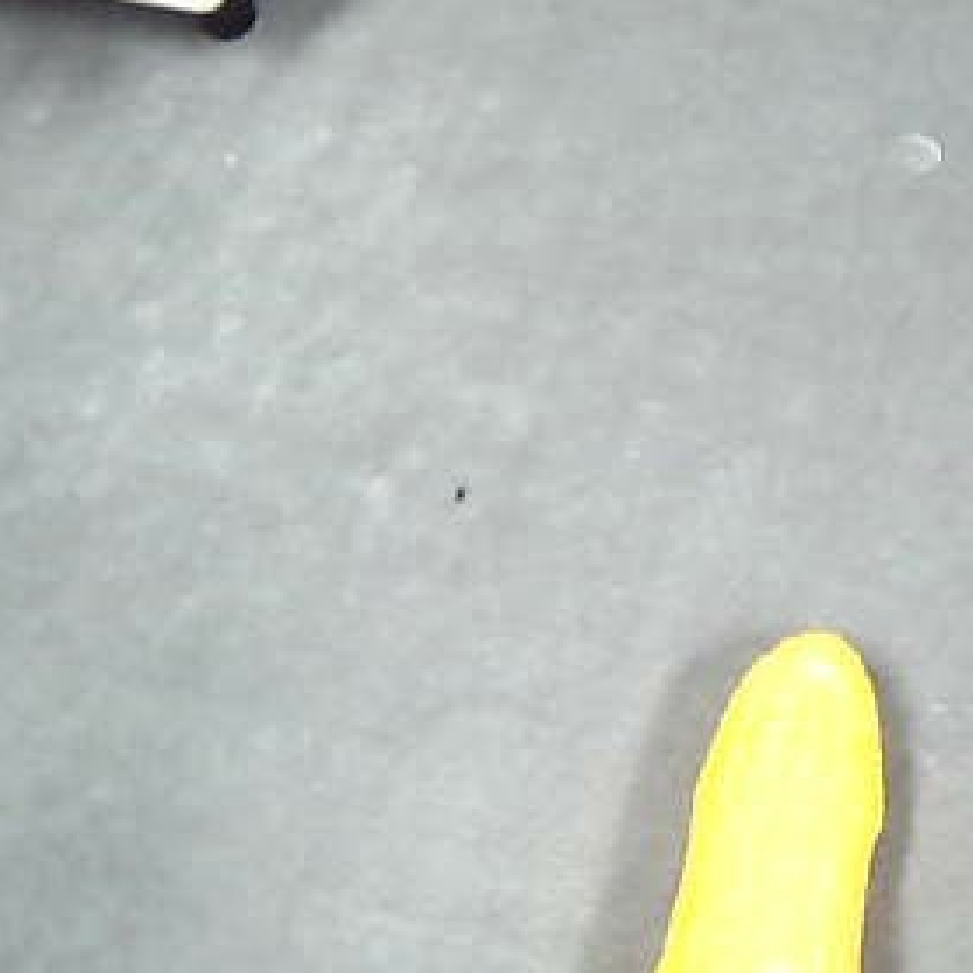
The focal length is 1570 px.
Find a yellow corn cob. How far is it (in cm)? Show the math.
Pixel: (768, 911)
Edge pixels: (677, 900), (858, 942)
Span in pixels = √((858 - 677)² + (942 - 900)²) = 186 px
Real span ≈ 3.9 cm
Depth = focal length · real span / span in pixels = 1570 · 3.9 / 186 = 32.9 cm
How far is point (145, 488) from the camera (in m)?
0.42
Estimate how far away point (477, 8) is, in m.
0.51
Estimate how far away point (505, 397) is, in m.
0.44
